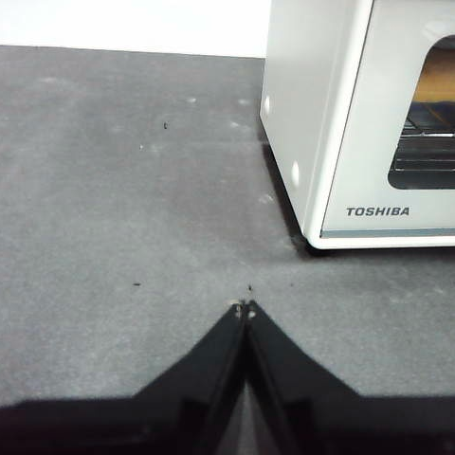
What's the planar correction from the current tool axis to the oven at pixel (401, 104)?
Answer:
right 8.1 centimeters, up 5.2 centimeters
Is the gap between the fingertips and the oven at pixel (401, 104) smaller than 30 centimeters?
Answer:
yes
